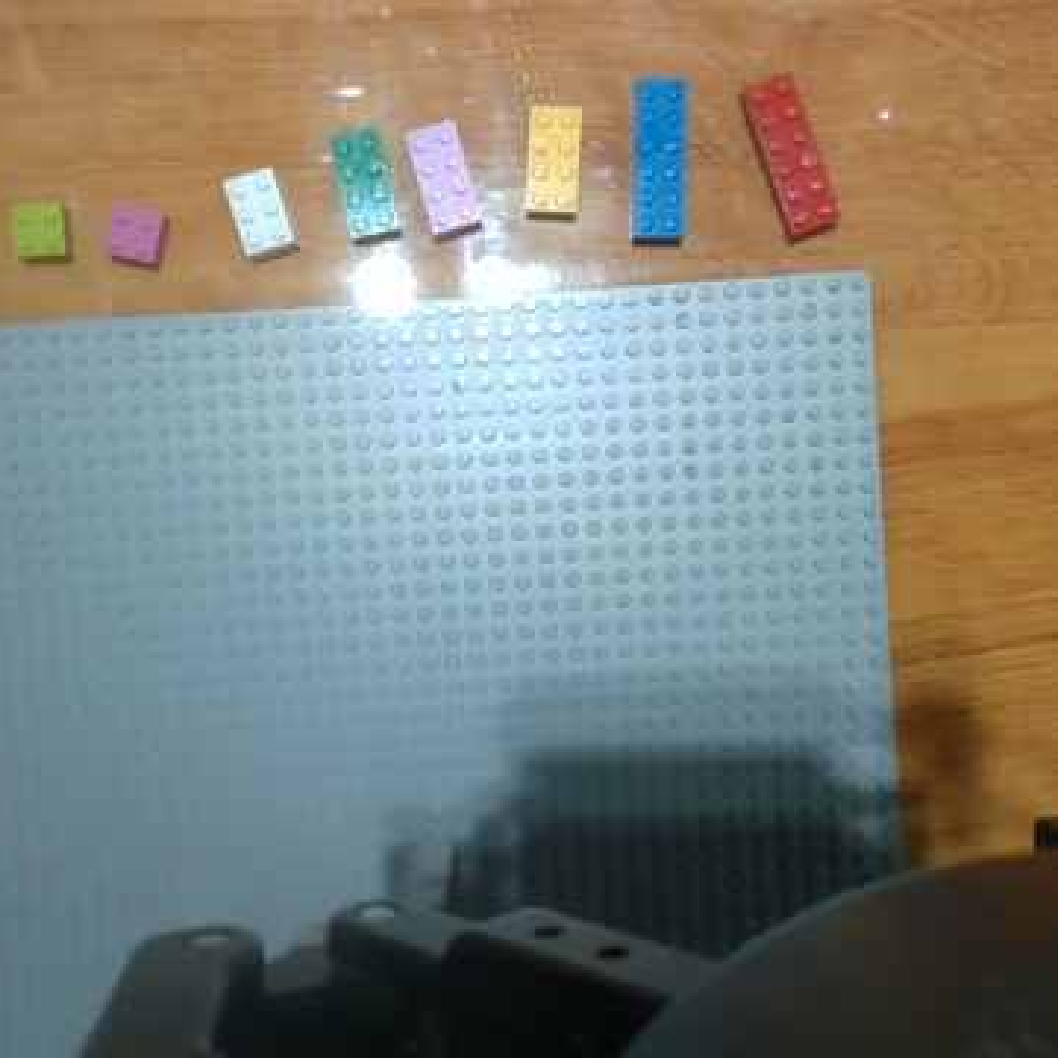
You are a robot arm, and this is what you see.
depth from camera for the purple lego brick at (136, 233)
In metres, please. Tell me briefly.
Looks like 0.418 metres.

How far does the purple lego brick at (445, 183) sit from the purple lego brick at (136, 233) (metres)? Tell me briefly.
Around 0.098 metres.

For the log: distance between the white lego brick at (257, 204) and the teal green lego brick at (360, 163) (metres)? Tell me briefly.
I get 0.035 metres.

